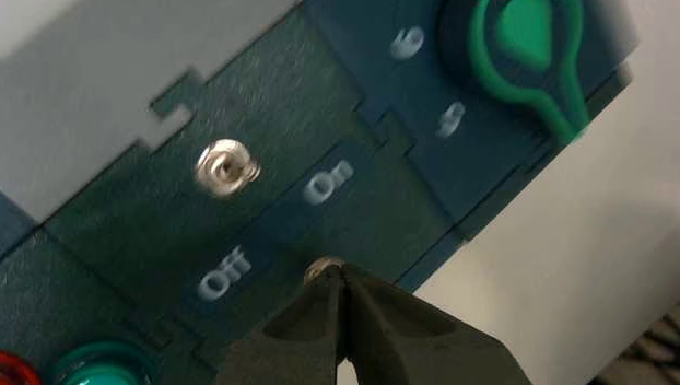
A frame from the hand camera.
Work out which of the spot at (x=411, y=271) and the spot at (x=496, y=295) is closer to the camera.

the spot at (x=411, y=271)

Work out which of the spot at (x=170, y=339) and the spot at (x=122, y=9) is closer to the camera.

the spot at (x=122, y=9)

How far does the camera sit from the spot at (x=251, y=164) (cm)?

about 14.8 cm

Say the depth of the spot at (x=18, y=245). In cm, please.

about 12.6 cm

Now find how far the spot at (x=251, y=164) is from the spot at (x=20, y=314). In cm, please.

about 8.0 cm

